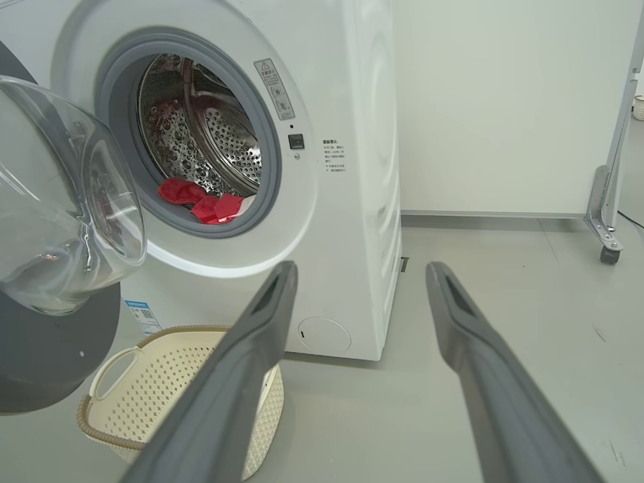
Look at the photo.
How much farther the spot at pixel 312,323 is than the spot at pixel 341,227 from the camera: 4.1in.
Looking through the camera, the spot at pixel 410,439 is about 18.2in away.
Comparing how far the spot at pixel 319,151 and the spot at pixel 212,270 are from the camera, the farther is the spot at pixel 212,270.
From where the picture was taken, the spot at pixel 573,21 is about 27.2in away.
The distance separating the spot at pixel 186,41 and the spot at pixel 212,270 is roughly 13.3in.
